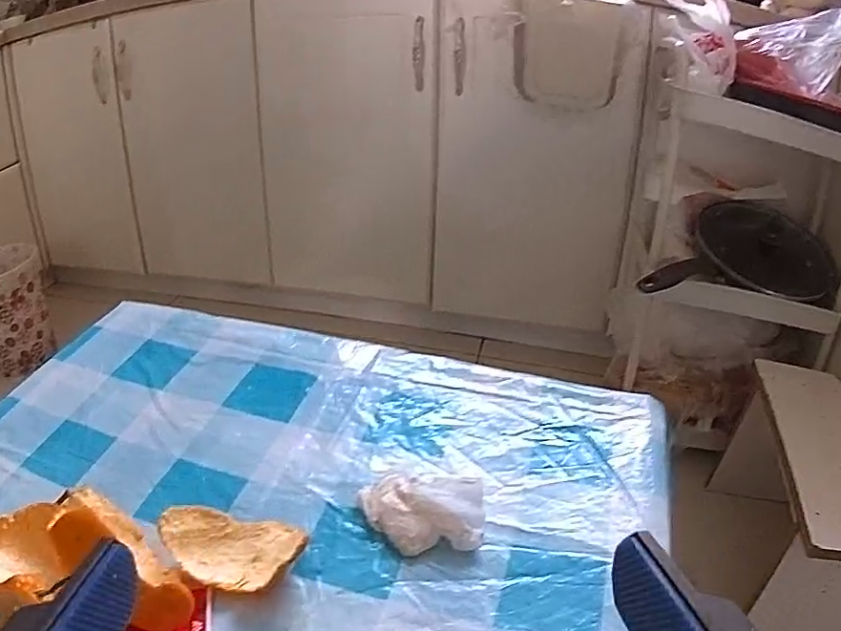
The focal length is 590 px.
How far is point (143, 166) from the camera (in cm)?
122.0
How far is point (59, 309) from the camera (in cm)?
139.8
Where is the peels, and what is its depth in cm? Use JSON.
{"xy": [222, 547], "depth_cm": 30.4}
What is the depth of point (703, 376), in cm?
87.5
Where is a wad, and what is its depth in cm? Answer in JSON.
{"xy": [423, 509], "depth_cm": 31.8}
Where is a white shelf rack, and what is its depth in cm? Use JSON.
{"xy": [761, 304], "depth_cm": 74.8}
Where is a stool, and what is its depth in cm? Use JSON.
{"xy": [833, 466], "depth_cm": 56.1}
